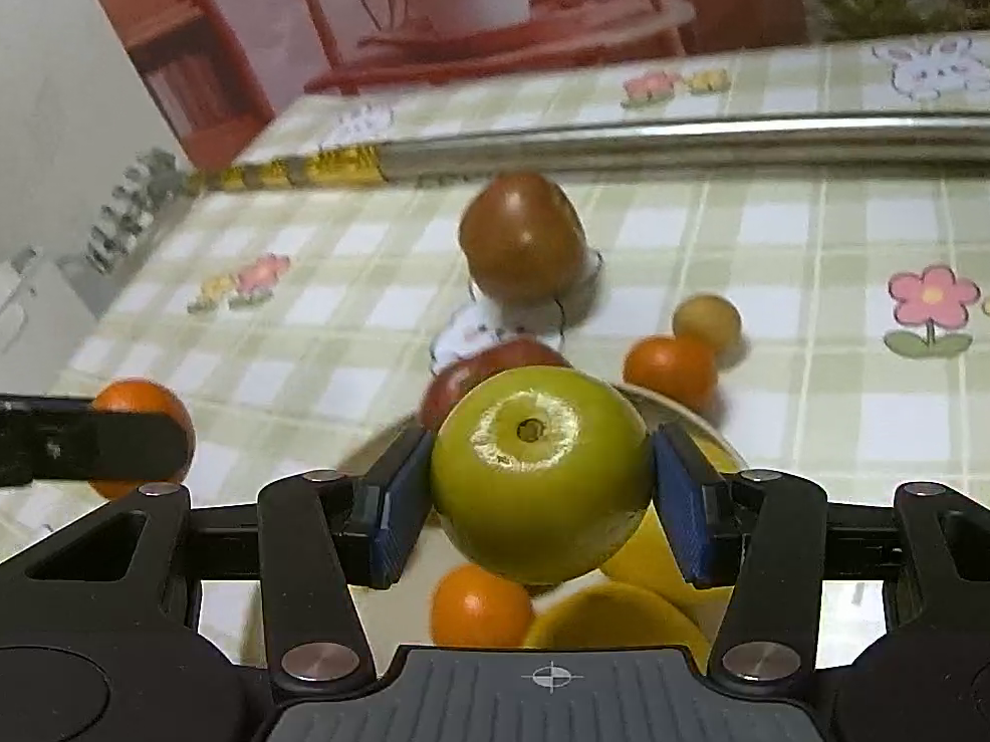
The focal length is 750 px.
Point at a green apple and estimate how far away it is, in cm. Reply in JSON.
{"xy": [540, 484], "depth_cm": 12.1}
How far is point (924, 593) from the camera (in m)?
0.064
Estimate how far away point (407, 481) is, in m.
0.115
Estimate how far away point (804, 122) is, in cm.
38.3
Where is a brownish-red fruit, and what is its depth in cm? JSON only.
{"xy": [523, 243], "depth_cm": 35.1}
